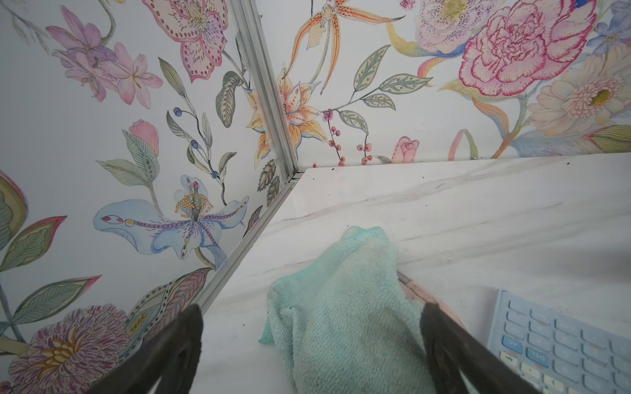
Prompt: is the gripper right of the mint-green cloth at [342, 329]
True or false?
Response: False

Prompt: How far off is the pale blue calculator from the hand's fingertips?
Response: 18.4 centimetres

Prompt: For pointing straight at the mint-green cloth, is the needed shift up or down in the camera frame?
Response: Down

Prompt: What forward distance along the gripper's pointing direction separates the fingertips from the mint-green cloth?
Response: 3.5 centimetres

